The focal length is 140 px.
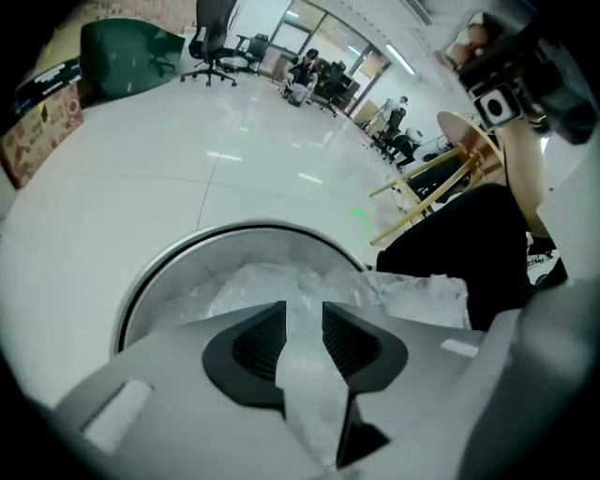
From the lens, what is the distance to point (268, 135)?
2.615 ft

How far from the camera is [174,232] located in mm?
318

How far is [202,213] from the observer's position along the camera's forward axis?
385 mm

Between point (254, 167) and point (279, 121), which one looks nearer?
point (254, 167)

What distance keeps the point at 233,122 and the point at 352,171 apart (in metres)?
0.994

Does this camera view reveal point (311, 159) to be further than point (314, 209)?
Yes

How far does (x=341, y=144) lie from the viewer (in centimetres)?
147.7

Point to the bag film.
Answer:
(305, 375)

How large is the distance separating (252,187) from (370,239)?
66.0 cm

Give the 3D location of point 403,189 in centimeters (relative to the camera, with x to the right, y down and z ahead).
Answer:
(61.3, -27.7, 73.0)

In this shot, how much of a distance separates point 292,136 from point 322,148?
28.6 cm

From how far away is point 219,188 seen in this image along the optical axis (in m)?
0.453

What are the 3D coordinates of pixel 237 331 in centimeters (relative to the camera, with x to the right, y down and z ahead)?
(-3.4, 5.0, 6.2)

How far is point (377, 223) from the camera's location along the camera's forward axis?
893 mm

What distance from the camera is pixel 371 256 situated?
0.682 m

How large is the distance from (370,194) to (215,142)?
1.100m

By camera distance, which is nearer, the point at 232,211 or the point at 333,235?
the point at 232,211

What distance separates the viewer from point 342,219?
708 millimetres
